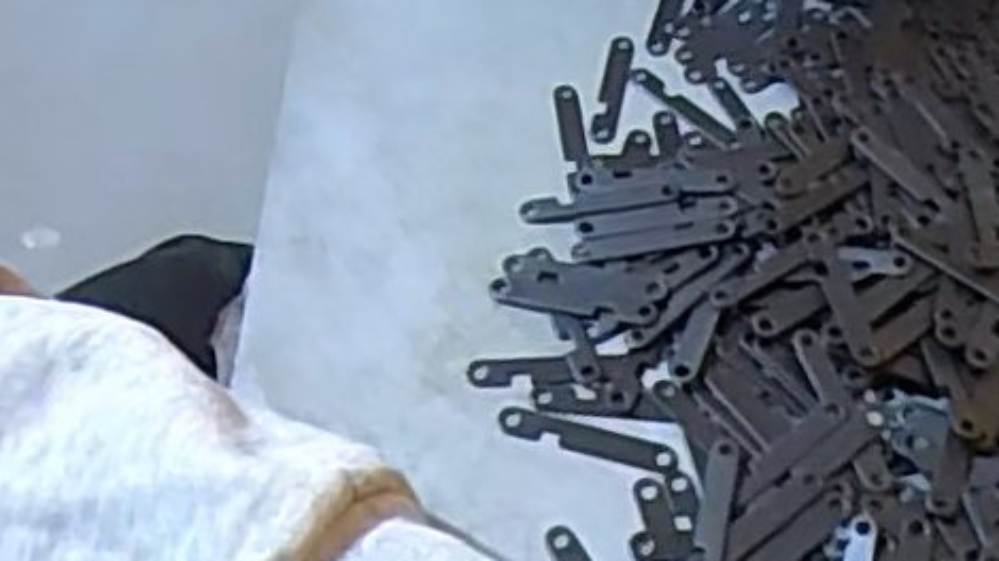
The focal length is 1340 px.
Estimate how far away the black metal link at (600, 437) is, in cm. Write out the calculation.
Opposite edges: (498, 417), (679, 464)
Physical size ≈ 5.4 cm
Size in the image = √((679 - 498)² + (464 - 417)²) = 187 px
Distance = focal length · physical size / size in the image = 1340 · 5.4 / 187 = 38.7 cm
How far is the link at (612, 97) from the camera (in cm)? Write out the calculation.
Opposite edges: (625, 36), (598, 144)
Physical size ≈ 4.0 cm
Size in the image = √((625 - 598)² + (144 - 36)²) = 111 px
Distance = focal length · physical size / size in the image = 1340 · 4.0 / 111 = 48.3 cm
